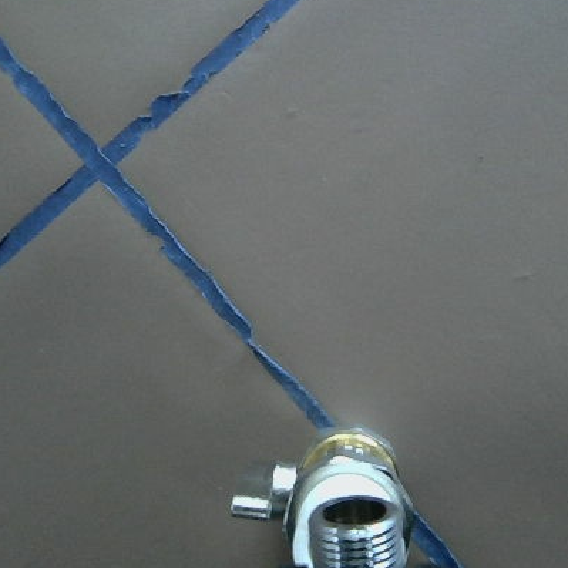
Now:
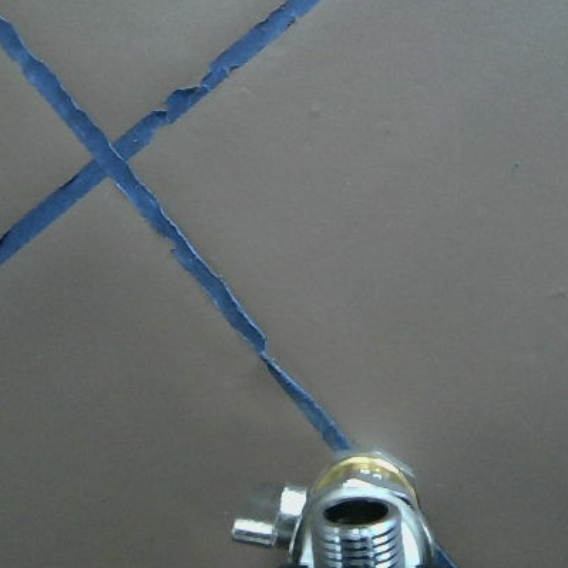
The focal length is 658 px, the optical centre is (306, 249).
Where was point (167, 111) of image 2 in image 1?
[151, 117]
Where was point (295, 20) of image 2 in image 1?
[269, 26]
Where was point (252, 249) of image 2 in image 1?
[236, 244]
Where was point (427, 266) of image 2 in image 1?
[400, 255]
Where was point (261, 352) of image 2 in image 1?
[247, 339]
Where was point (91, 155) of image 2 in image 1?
[82, 161]
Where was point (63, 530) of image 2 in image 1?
[71, 509]
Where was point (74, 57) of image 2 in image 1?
[62, 68]
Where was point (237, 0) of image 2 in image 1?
[213, 9]
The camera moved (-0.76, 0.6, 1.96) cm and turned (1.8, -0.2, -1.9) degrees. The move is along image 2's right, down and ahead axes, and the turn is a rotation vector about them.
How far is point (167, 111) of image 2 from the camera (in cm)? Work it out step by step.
In image 1: (151, 117)
Lens distortion: small
Without the rotation = (151, 117) rotated by (-1.8, 0.2, 1.9) degrees = (158, 133)
Disparity in y = 133 - 111 = 22 px
Pixels from centre = 133 - 249 = -116 px
Depth = (focal length · move down - pixels from centre · move ahead) / disparity = (658 · 0.6 - (-116) · 1.96) / 22 = (394.8 - (-227.36)) / 22 = 622.16 / 22 = 28.3 cm
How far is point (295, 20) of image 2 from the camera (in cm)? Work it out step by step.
In image 1: (269, 26)
Lens distortion: small
Without the rotation = (269, 26) rotated by (-1.8, 0.2, 1.9) degrees = (279, 48)
Disparity in y = 48 - 20 = 28 px
Pixels from centre = 48 - 249 = -201 px
Depth = (focal length · move down - pixels from centre · move ahead) / disparity = (658 · 0.6 - (-201) · 1.96) / 28 = (394.8 - (-393.96)) / 28 = 788.76 / 28 = 28.2 cm
